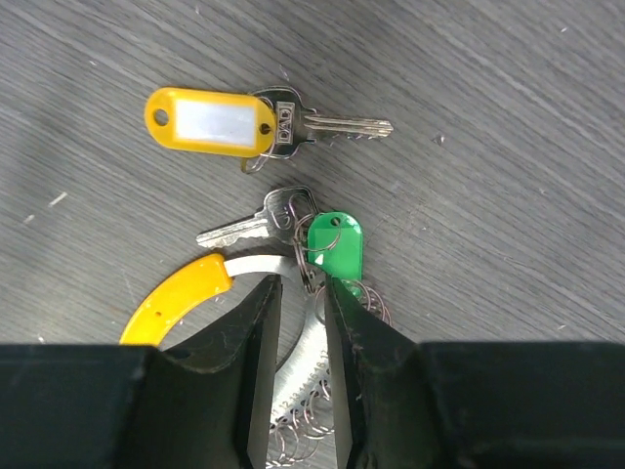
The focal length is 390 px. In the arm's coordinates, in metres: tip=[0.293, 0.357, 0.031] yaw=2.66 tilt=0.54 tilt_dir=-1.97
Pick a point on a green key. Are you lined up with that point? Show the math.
Green key: at (342, 261)
Spot straight below the gripper: (303, 272)
Offset right in the picture ≈ 0.016 m
Offset up in the picture ≈ 0.006 m
Picture right, in the arm's axes = (cos(yaw), sin(yaw)) = (cos(2.66), sin(2.66)) = (-0.886, 0.463)
Picture up, in the arm's axes = (-sin(yaw), cos(yaw)) = (-0.463, -0.886)
Move = offset right · picture right + offset up · picture up = 0.016 · (-0.886, 0.463) + 0.006 · (-0.463, -0.886) = (-0.017, 0.002) m
New position = tip + move = (0.293, 0.357) + (-0.017, 0.002) = (0.276, 0.359) m
Length of the move = √((-0.017)² + 0.002²) = 0.017 m
Lined up (within 0.02 m)? 0.017 < 0.02, so yes
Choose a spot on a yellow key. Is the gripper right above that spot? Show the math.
Yellow key: at (230, 124)
Spot straight below the gripper: (303, 272)
Offset right in the picture ≈ -0.026 m
Offset up in the picture ≈ 0.060 m
Picture right, in the arm's axes = (cos(yaw), sin(yaw)) = (cos(2.66), sin(2.66)) = (-0.886, 0.463)
Picture up, in the arm's axes = (-sin(yaw), cos(yaw)) = (-0.463, -0.886)
Move = offset right · picture right + offset up · picture up = -0.026 · (-0.886, 0.463) + 0.060 · (-0.463, -0.886) = (-0.005, -0.065) m
New position = tip + move = (0.293, 0.357) + (-0.005, -0.065) = (0.288, 0.292) m
Length of the move = √((-0.005)² + (-0.065)²) = 0.065 m
Lined up (within 0.02 m)? 0.065 ≥ 0.02, so no
